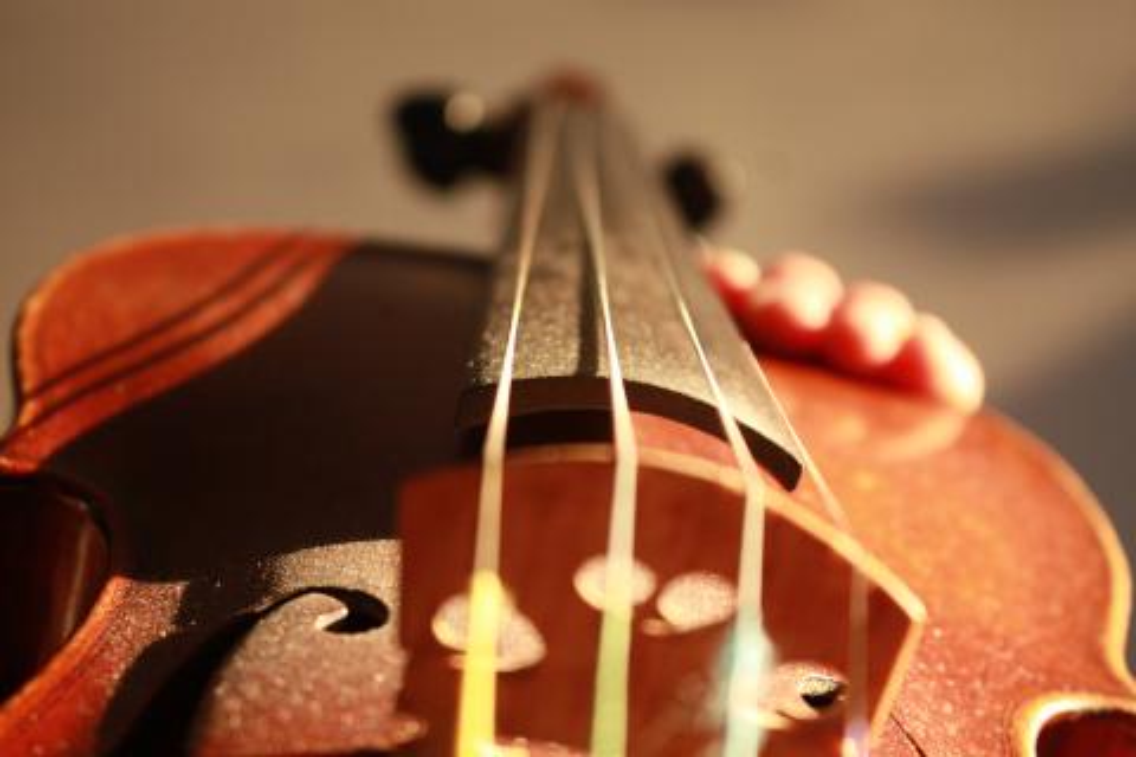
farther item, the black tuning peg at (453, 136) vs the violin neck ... the black tuning peg
